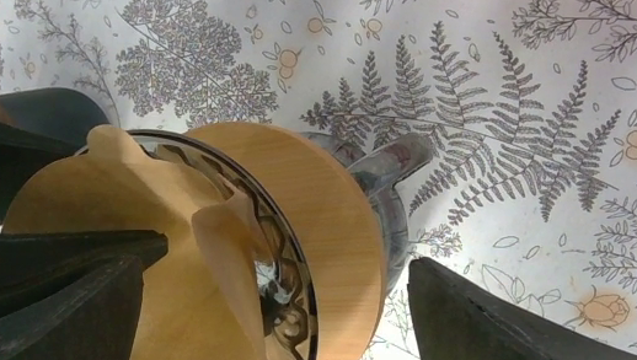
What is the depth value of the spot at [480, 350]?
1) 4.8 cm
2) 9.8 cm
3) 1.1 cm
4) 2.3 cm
2
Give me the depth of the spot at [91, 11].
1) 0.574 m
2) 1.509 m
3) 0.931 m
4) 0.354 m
4
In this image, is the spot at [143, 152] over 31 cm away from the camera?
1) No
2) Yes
1
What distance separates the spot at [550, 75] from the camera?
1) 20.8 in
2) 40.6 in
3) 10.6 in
3
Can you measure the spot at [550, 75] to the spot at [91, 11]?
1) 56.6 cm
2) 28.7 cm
2
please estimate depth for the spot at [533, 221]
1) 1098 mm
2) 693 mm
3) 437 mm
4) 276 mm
4
